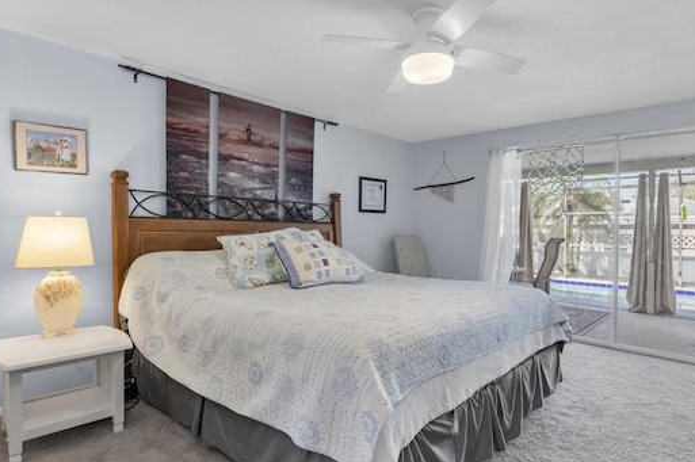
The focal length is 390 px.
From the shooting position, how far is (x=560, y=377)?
2.82 m

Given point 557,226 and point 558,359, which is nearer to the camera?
point 558,359

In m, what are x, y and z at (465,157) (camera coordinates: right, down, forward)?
(1.50, -0.93, 4.99)

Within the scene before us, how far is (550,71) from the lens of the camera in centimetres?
295

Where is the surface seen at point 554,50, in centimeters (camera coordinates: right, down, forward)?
(139, -120, 262)

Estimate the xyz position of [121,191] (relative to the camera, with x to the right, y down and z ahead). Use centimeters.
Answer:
(-160, -28, 284)

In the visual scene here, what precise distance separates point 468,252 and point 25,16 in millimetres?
4520

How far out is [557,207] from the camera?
4.42 metres

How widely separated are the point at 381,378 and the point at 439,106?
315 cm

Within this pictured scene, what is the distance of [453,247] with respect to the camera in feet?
16.7

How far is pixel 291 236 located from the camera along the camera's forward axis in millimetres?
3128

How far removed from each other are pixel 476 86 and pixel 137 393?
3464 millimetres

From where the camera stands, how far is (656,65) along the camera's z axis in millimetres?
2798

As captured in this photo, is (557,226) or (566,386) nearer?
(566,386)

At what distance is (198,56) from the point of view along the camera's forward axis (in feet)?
9.24

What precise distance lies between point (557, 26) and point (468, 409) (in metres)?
2.20

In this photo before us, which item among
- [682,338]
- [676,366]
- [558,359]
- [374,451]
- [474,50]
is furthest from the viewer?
[682,338]

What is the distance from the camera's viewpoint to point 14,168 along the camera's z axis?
248 centimetres

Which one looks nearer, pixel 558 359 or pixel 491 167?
pixel 558 359

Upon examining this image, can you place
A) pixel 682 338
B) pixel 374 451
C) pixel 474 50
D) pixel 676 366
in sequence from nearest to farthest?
pixel 374 451, pixel 474 50, pixel 676 366, pixel 682 338

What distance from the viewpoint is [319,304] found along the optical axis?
2.13 meters

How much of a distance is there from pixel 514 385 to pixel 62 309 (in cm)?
258

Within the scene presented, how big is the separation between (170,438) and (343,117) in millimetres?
3324
